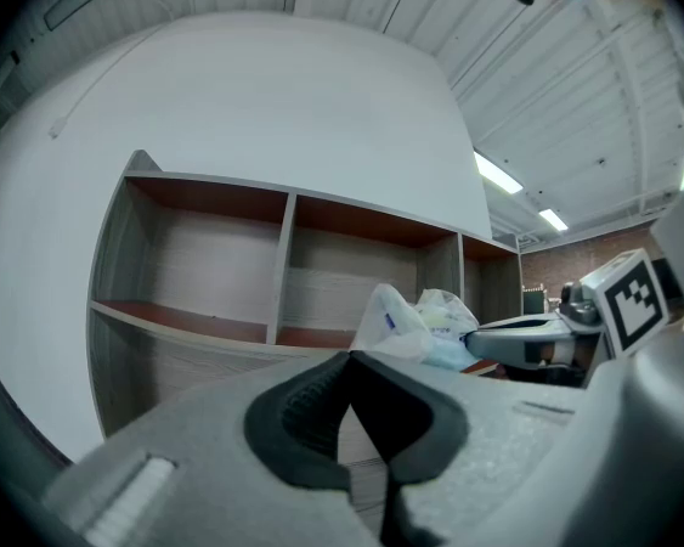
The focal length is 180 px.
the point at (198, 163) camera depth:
0.32m
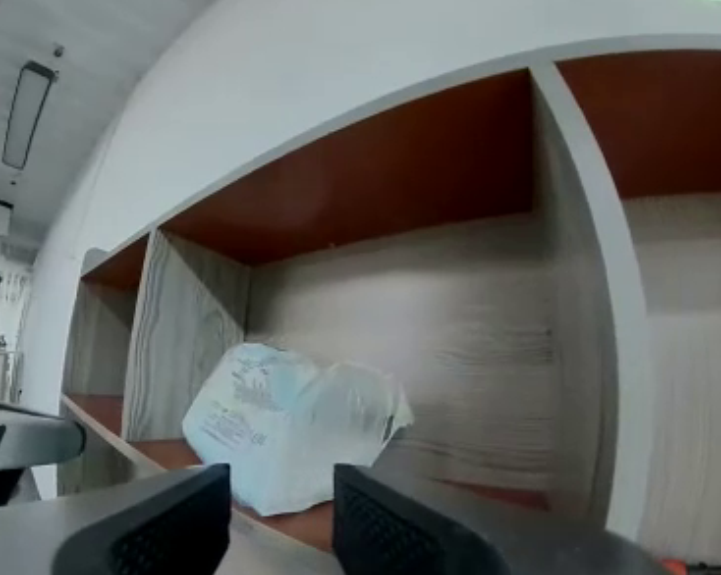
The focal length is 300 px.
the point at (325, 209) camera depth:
0.23m
